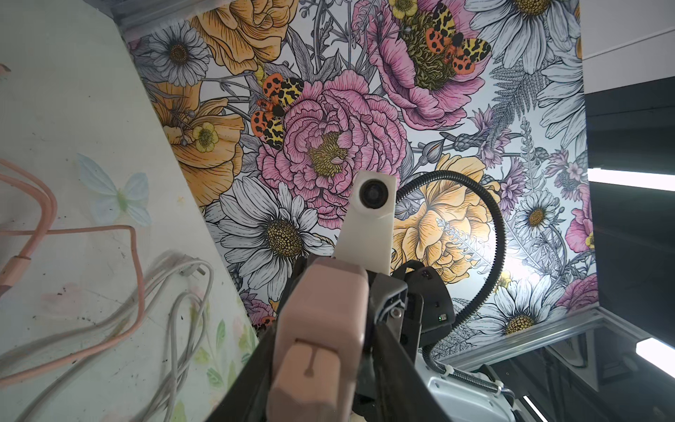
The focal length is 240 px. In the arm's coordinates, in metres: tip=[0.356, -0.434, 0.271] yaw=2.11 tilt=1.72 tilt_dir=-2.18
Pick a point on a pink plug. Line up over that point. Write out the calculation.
Pink plug: at (321, 321)
Going straight down, the gripper lands: left of the picture
Gap right in the picture ~ -0.014 m (measured parallel to the ground, though from here the point appears right of the landing spot)
Gap up in the picture ~ -0.016 m
Picture right, in the arm's axes = (cos(yaw), sin(yaw)) = (cos(2.11), sin(2.11)) = (-0.513, 0.858)
Picture up, in the arm's axes = (-sin(yaw), cos(yaw)) = (-0.858, -0.513)
Move = gap right * picture right + gap up * picture up = -0.014 * (-0.513, 0.858) + (-0.016) * (-0.858, -0.513) = (0.021, -0.004) m
Target = tip + move = (0.356, -0.434) + (0.021, -0.004) = (0.377, -0.438) m
Length of the move = sqrt(0.021**2 + (-0.004)**2) = 0.021 m
Lined up already (within 0.02 m)? 0.021 >= 0.02, so no
